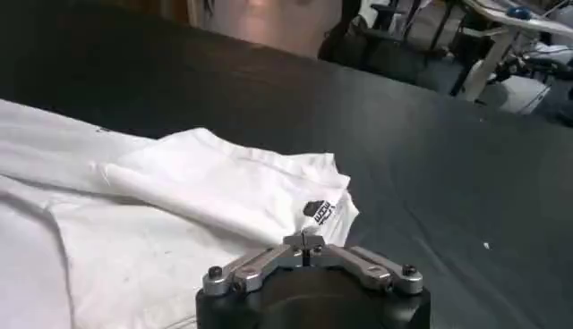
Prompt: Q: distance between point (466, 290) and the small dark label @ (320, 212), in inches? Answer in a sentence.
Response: Taking depth into account, point (466, 290) and the small dark label @ (320, 212) are 6 inches apart.

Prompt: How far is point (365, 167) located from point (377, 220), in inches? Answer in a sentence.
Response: Between point (365, 167) and point (377, 220), the distance is 3 inches.

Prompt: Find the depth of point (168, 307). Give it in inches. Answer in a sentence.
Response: Seen from the camera, point (168, 307) lies at a depth of 8 inches.

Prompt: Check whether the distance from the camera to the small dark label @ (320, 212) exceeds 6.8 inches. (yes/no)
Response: yes

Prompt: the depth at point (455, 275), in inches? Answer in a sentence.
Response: The estimated depth of point (455, 275) from the camera is 10 inches.

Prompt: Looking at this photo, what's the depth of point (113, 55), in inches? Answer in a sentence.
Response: The camera is separated from point (113, 55) by 18 inches.

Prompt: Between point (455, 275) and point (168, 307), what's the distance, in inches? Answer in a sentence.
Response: The estimated distance from point (168, 307) to point (455, 275) is 9 inches.

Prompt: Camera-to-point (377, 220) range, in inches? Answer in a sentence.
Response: The estimated depth of point (377, 220) from the camera is 11 inches.

